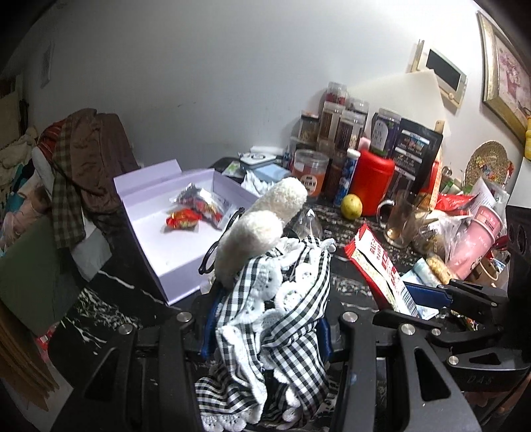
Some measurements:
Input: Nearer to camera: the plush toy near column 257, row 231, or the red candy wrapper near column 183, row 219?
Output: the plush toy
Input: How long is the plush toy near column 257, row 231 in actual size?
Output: 5.7 cm
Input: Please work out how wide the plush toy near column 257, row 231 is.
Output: 1.7 cm
